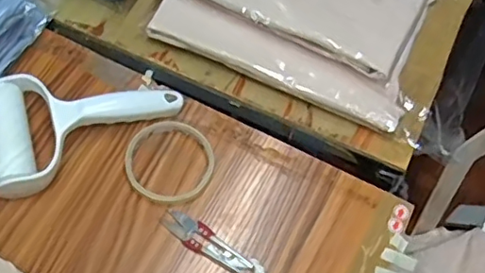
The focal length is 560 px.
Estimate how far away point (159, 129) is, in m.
0.533
